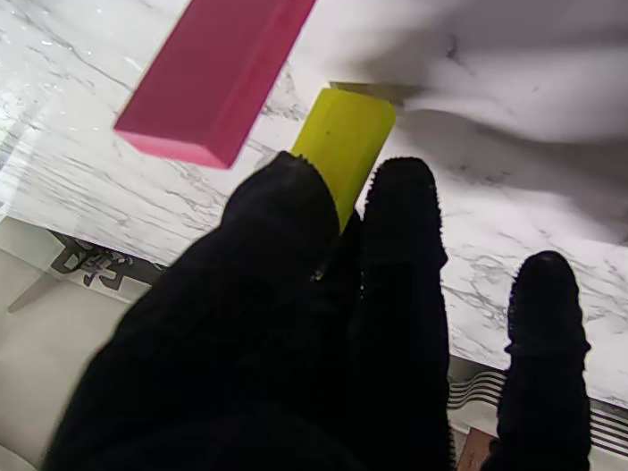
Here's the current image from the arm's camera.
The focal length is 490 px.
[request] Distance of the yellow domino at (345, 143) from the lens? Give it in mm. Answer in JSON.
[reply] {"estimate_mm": 117}
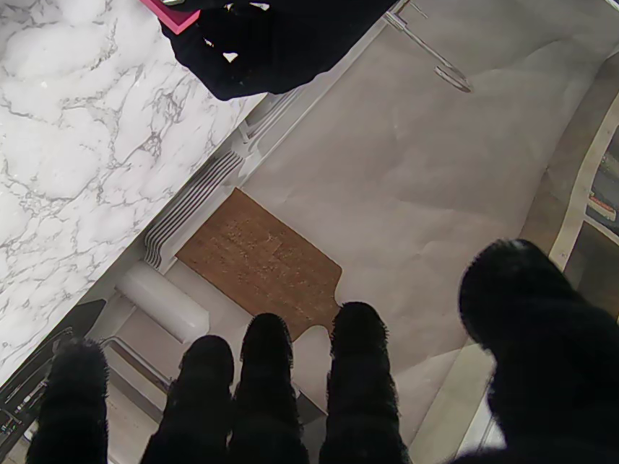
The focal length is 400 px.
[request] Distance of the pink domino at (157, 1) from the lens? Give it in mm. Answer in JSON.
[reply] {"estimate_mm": 199}
